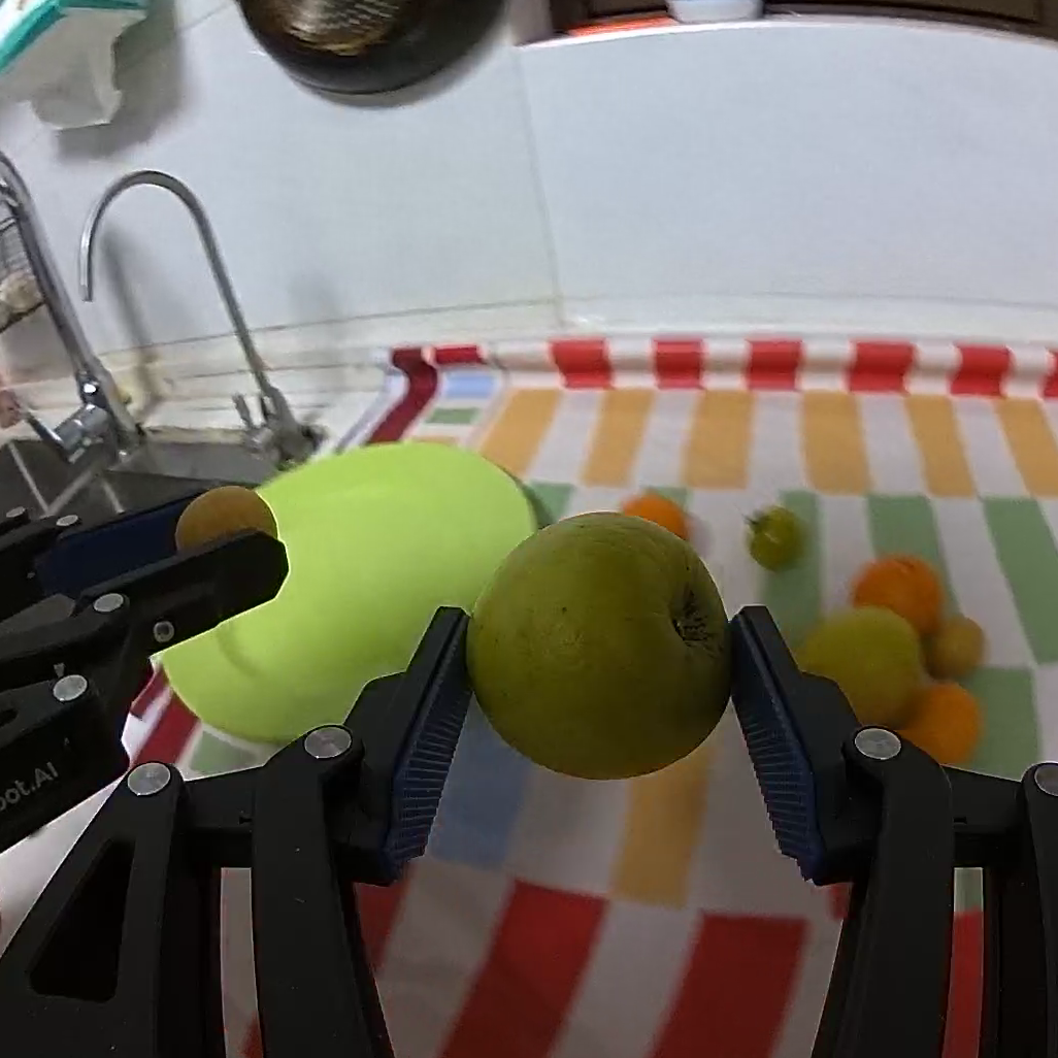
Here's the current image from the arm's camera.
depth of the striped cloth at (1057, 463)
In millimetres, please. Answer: Around 321 millimetres.
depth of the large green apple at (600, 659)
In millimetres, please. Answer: Around 94 millimetres.
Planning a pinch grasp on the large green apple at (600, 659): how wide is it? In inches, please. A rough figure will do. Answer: Something like 2 inches.
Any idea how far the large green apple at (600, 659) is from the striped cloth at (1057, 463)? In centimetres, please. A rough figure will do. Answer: My estimate is 36 centimetres.
